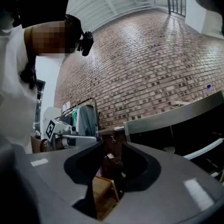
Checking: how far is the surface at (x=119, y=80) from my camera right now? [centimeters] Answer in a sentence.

The surface at (x=119, y=80) has a depth from the camera of 98 cm.

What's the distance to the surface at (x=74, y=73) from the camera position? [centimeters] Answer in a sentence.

From the lens, the surface at (x=74, y=73) is about 168 cm away.

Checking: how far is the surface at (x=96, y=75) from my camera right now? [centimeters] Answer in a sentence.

The distance between the lens and the surface at (x=96, y=75) is 122 cm.

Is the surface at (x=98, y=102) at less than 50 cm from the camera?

No.

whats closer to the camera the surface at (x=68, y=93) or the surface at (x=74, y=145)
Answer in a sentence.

Weighing the surface at (x=68, y=93) against the surface at (x=74, y=145) for camera distance, the nearer is the surface at (x=74, y=145).

